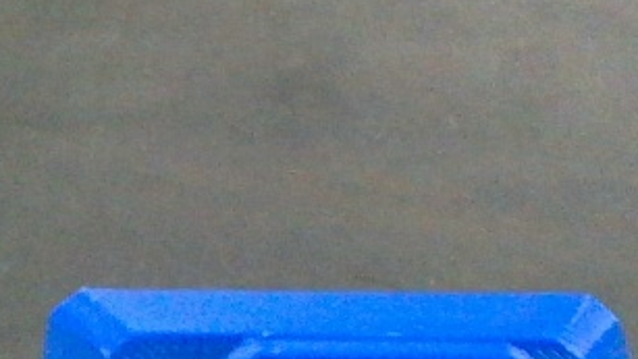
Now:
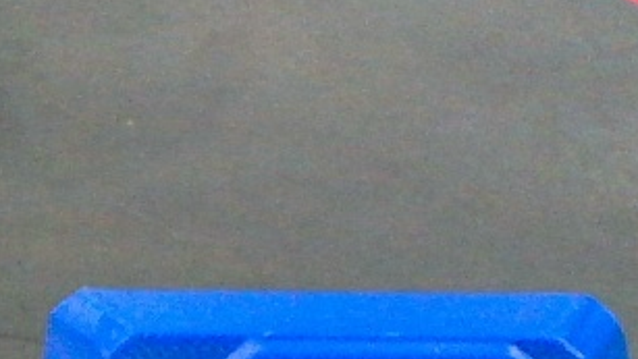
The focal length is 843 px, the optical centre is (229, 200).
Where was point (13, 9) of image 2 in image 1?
[328, 10]
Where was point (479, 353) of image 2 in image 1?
on the gripper
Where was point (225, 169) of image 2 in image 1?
[547, 169]
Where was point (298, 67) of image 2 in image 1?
[607, 86]
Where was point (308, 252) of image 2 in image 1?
[637, 251]
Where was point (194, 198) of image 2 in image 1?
[520, 190]
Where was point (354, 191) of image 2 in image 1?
out of view
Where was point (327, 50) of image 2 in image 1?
[635, 74]
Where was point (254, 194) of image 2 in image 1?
[578, 194]
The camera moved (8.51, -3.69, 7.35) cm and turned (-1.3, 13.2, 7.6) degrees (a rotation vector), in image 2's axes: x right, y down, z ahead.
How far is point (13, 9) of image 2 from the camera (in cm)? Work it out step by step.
Same point in image 1: (328, 10)
Lens distortion: small
With the camera's turn undone = (328, 10) rotated by (1.3, -13.2, -7.6) degrees = (106, -9)
Shift in x = 106 - 13 = 93 px
Pixels from centre = 106 - 229 = -123 px
Depth = (focal length · move right - pixels from centre · move ahead) / shift = (843 · 8.51 - (-123) · 7.35) / 93 = (7173.93 - (-904.05)) / 93 = 8077.98 / 93 = 86.9 cm
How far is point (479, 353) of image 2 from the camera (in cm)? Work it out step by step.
Same point in image 1: it moves with the camera, so can't triangulate
Depth ≈ 6.7 cm
